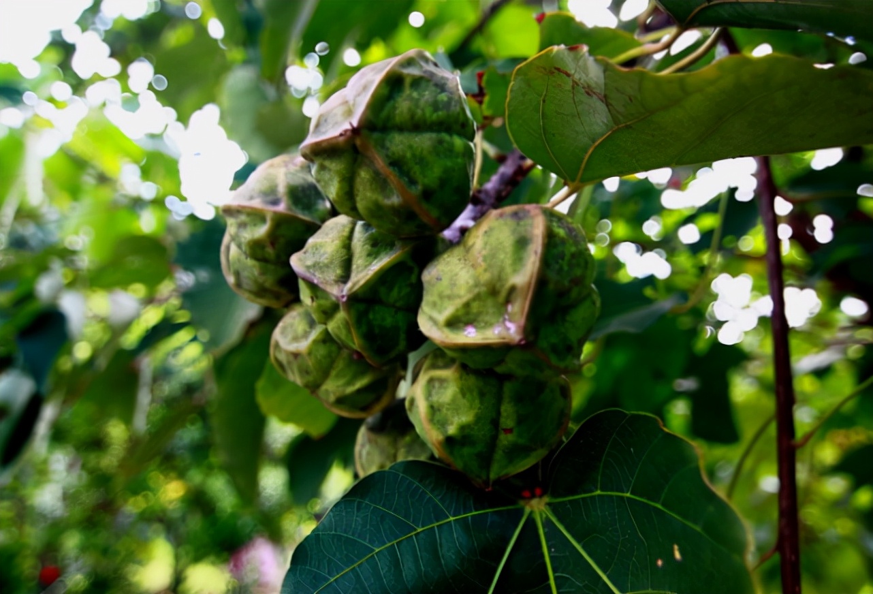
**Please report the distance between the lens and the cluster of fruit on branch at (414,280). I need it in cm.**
About 21.7 centimeters.

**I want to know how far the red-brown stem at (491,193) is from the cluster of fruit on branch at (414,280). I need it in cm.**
It comes to 4.4 centimeters.

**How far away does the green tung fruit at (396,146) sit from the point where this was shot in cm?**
Estimated at 20.0 centimeters.

